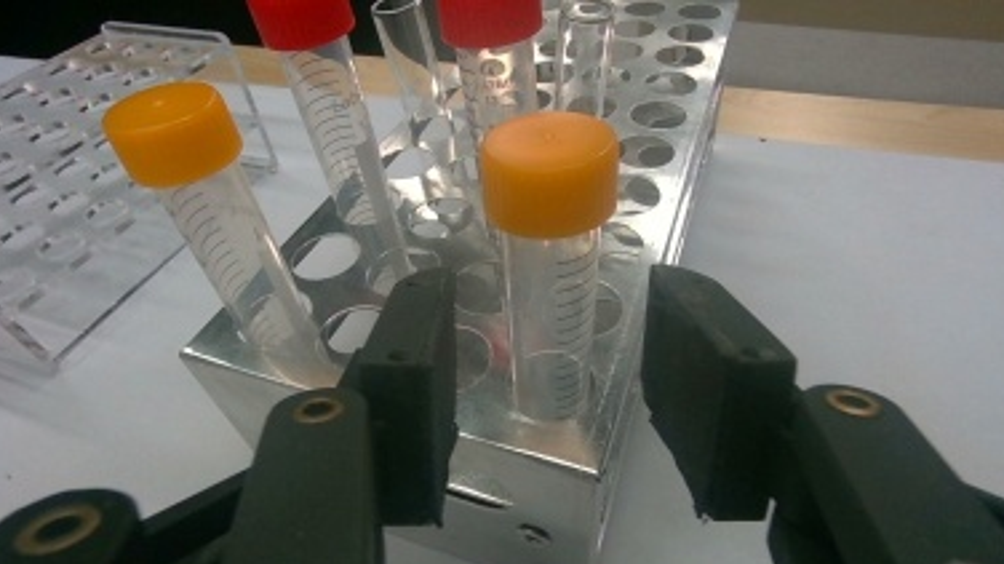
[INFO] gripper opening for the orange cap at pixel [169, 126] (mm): 20
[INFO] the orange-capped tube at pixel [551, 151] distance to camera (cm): 8.1
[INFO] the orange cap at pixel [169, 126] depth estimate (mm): 99
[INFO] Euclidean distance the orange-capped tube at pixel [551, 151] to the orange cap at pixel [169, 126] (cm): 6.8
